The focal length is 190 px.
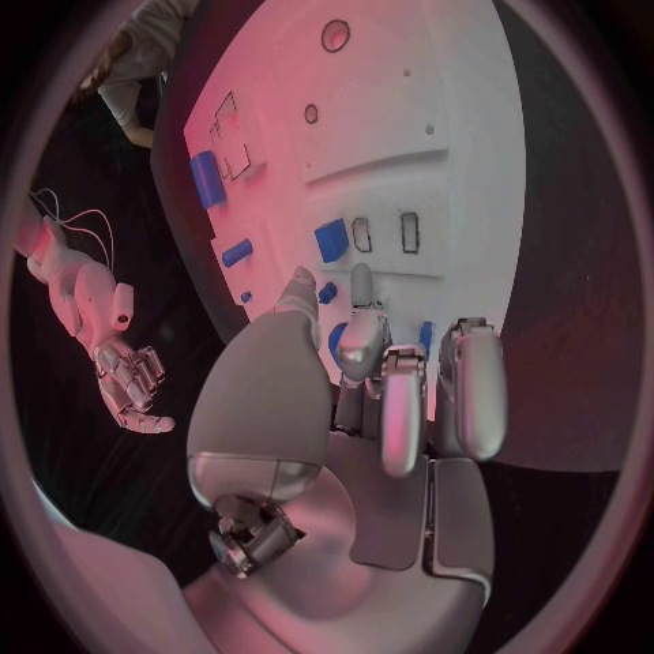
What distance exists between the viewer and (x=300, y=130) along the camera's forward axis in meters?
0.114

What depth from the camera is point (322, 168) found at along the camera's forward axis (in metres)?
0.123

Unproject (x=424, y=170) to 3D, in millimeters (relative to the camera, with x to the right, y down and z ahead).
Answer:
(61, -82, 95)

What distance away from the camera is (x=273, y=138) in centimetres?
13.2

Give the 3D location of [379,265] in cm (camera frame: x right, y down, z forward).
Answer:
(3.9, -4.0, 14.3)

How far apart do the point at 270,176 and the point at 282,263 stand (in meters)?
0.080

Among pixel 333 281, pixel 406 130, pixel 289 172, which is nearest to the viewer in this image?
pixel 406 130

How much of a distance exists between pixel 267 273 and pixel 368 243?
0.428 ft

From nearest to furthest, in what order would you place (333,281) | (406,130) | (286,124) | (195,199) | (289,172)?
(406,130)
(286,124)
(289,172)
(333,281)
(195,199)

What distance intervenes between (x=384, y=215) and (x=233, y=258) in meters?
0.163

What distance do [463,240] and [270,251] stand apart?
0.190m

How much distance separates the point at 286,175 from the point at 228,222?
12.5 cm

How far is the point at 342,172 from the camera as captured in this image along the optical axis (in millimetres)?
123

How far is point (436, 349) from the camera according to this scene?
0.526ft

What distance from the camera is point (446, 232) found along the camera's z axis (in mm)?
104

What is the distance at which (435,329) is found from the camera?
15.2 cm

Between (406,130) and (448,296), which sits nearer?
(406,130)

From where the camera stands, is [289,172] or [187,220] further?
[187,220]

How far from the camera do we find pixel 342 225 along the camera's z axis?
139 mm

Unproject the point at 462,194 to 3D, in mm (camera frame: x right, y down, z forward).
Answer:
(85, -69, 89)

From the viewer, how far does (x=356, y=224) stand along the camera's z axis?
135 millimetres

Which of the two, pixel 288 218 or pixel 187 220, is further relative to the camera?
pixel 187 220

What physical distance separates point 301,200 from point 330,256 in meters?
0.059
